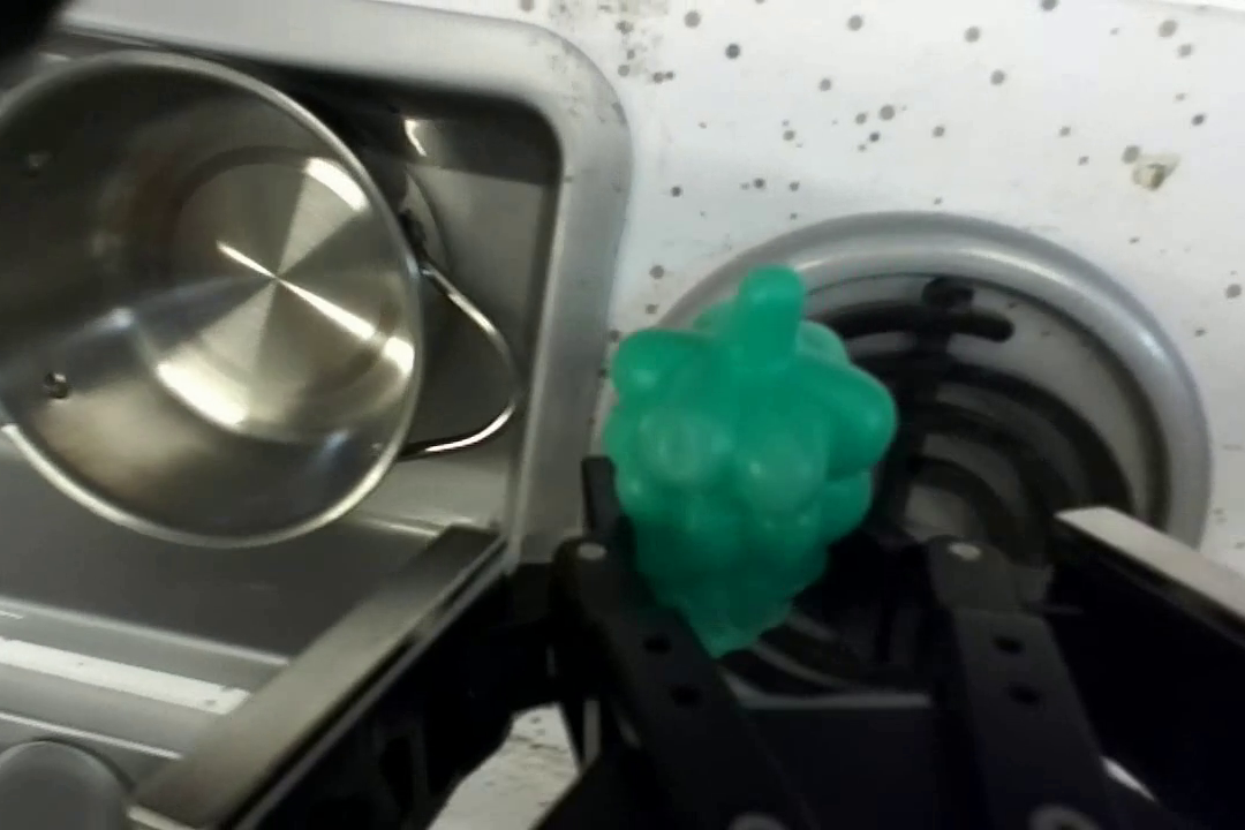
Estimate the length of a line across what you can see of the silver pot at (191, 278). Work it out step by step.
Actual size ≈ 13.1 cm
Edges: (2, 98), (362, 497)
Size in pixels = √((362 − 2)² + (497 − 98)²) = 537 px
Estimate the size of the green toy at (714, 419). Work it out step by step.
Actual size ≈ 4.9 cm
Edges: (645, 329), (826, 564)
Size in pixels = √((826 − 645)² + (564 − 329)²) = 297 px
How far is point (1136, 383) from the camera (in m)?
0.18
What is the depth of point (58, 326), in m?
0.25
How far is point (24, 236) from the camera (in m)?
0.24
